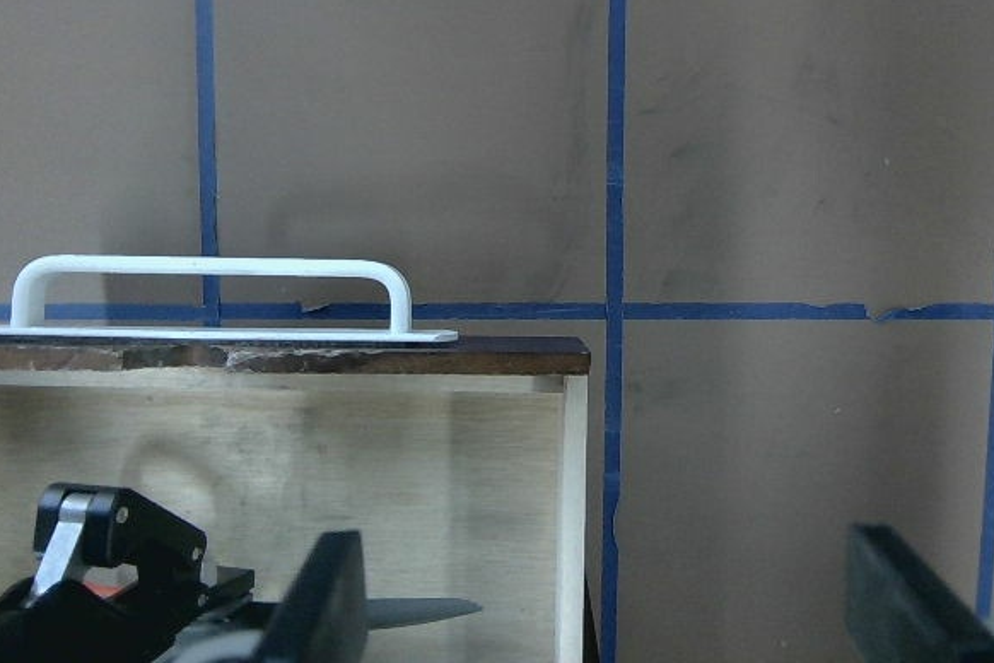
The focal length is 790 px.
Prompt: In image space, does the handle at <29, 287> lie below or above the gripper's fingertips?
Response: above

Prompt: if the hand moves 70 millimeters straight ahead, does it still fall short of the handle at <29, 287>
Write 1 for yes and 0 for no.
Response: 1

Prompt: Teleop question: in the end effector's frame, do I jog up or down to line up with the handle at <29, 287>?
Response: up

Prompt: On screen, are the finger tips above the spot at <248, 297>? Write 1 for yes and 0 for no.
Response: 0

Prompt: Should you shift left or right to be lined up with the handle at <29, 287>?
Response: left

